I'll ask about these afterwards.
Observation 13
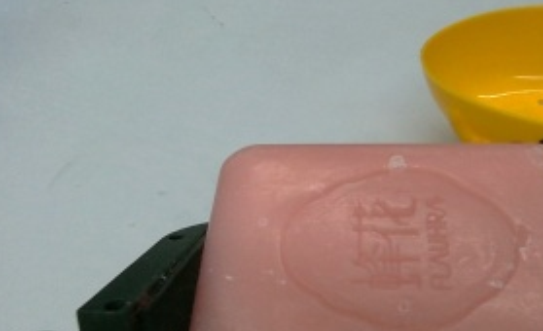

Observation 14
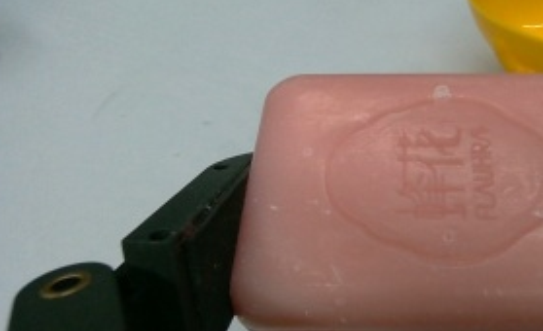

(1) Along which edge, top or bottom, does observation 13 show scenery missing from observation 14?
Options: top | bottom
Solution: top
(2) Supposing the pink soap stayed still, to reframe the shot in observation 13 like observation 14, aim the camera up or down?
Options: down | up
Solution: down
